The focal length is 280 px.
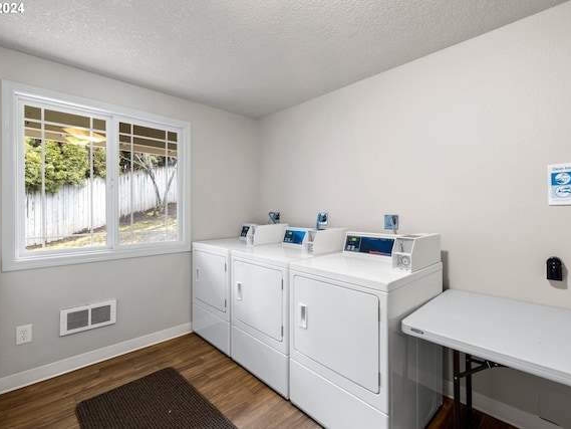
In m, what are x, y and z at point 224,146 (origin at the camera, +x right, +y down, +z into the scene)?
(-0.70, -0.79, 3.32)

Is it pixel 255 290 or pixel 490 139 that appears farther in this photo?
pixel 255 290

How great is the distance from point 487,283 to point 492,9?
1661 millimetres

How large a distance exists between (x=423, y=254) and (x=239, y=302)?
4.90ft

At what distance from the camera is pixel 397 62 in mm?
2165

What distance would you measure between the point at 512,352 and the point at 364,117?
77.8 inches

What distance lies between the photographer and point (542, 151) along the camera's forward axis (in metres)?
1.57

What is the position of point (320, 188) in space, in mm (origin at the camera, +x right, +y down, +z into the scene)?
(364, -265, 2856)

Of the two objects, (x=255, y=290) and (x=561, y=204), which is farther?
(x=255, y=290)

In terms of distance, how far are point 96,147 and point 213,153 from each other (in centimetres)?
107

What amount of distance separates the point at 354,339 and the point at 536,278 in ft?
3.79

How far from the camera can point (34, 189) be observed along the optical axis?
2.31m

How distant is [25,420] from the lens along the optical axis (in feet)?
6.07

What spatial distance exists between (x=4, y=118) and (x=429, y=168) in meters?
3.09

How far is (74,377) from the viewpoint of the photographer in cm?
231

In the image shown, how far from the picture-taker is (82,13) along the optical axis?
1719mm

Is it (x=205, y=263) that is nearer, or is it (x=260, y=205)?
(x=205, y=263)

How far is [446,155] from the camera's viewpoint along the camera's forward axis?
196 centimetres

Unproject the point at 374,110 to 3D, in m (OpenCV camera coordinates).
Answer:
(0.77, -0.89, 2.38)

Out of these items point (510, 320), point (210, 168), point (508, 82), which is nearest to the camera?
point (510, 320)

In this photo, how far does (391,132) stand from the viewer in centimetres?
226

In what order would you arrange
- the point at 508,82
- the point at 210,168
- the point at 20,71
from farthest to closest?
the point at 210,168 > the point at 20,71 > the point at 508,82

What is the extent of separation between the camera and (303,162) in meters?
3.04
